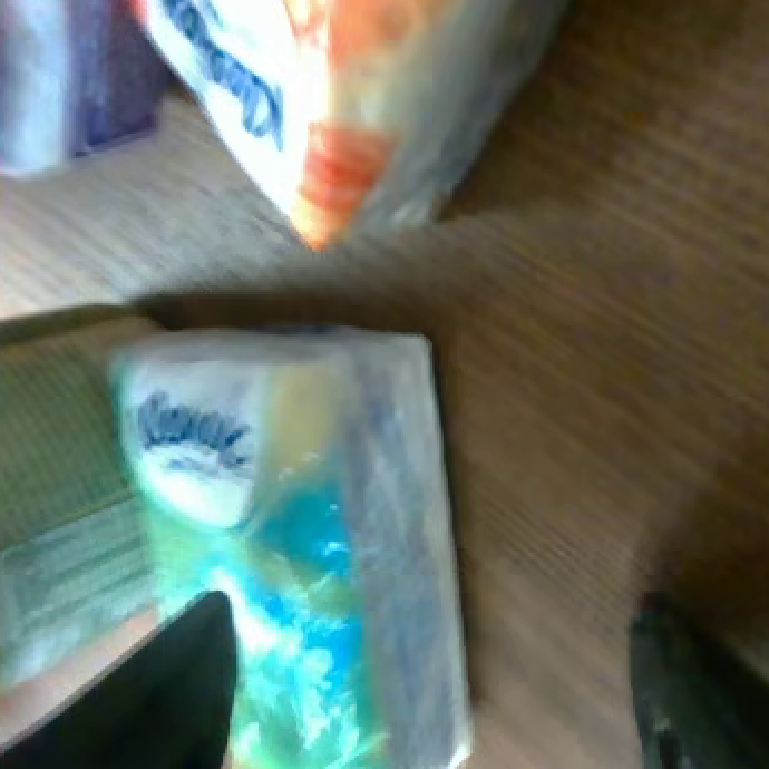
> How far must the fingertips go to be at the tissue pack at (313, 524) in millimeters?
approx 21mm
